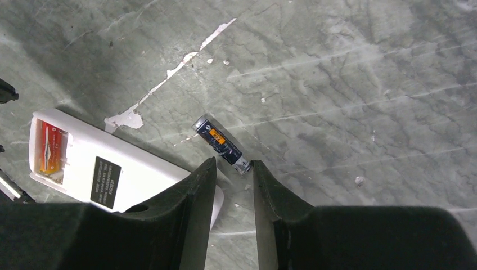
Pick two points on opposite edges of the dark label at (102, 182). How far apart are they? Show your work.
True size: about 1.6 cm
Edges: (93, 180), (117, 185)
Size in pixels = sqrt((117 - 93)^2 + (185 - 180)^2) = 25 px
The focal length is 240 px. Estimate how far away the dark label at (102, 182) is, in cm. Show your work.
Depth = focal length * true size / size in pixels = 240 * 1.6 / 25 = 15.4 cm
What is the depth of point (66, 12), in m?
0.137
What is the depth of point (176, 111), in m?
0.148
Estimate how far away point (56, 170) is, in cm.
16.6
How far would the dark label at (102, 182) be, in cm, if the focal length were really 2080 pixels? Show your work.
Depth = focal length * true size / size in pixels = 2080 * 1.6 / 25 = 133.1 cm
